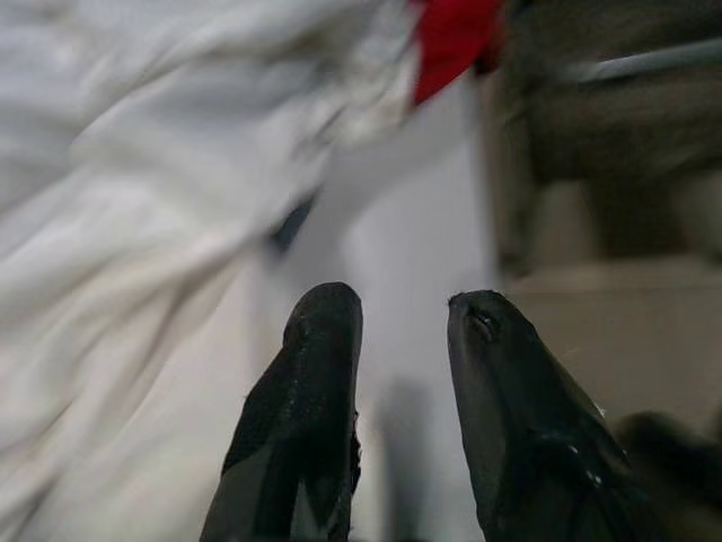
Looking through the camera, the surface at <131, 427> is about 13.6 centimeters away.
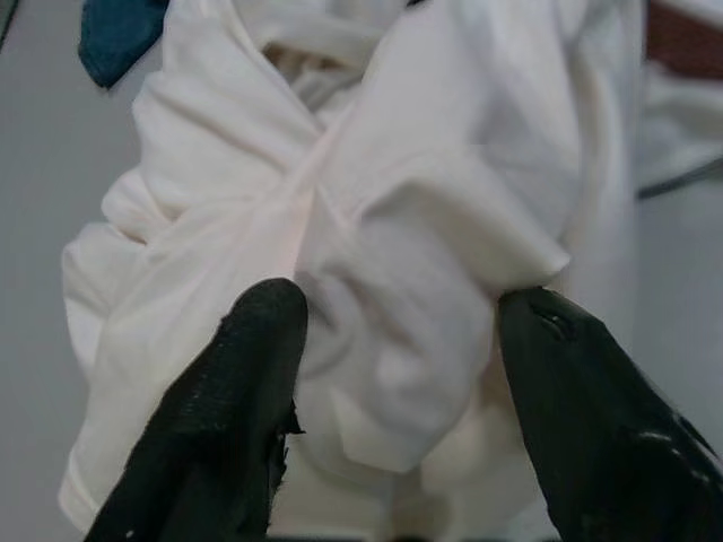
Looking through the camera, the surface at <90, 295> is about 20.6 centimeters away.
